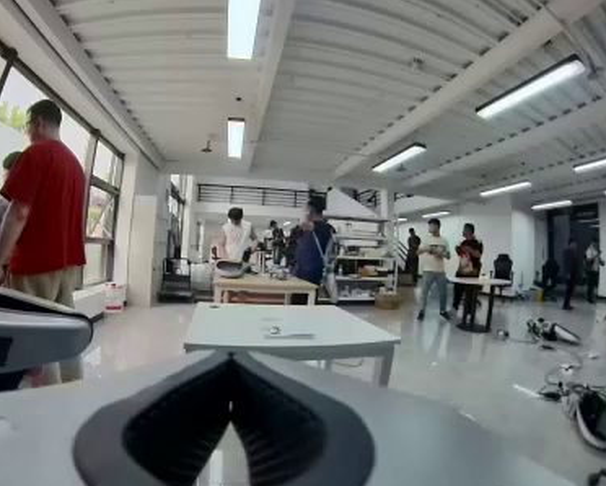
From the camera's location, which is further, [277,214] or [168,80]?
[277,214]

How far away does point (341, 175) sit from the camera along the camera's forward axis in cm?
528.4

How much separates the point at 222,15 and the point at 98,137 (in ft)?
8.02

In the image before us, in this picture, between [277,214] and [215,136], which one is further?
[277,214]

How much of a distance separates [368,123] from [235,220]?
2.35m

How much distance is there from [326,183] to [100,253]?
15.157 feet

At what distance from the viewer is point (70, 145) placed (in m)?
1.93

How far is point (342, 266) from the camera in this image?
5.35m

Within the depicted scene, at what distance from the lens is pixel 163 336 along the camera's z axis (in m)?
2.49

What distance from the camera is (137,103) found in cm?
242.5

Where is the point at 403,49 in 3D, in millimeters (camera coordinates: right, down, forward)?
(1018, -1718, 1921)

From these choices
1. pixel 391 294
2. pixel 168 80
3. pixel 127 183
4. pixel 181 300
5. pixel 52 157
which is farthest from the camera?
pixel 391 294

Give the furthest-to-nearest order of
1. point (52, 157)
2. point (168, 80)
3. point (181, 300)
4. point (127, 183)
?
point (181, 300) > point (127, 183) > point (168, 80) > point (52, 157)

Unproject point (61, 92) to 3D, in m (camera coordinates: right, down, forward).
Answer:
(-2.364, -1.588, 1.457)

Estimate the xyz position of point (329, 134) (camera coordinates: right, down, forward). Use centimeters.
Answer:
(47.4, -168.7, 375.3)

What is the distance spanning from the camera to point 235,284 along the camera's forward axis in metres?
2.20

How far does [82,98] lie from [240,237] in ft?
8.30

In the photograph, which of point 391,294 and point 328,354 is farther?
point 391,294

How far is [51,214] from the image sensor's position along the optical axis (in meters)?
0.73

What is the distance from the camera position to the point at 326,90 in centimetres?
259.6

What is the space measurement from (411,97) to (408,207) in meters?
3.56

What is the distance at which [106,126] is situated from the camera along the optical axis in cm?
233.9

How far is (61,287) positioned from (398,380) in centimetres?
268.6
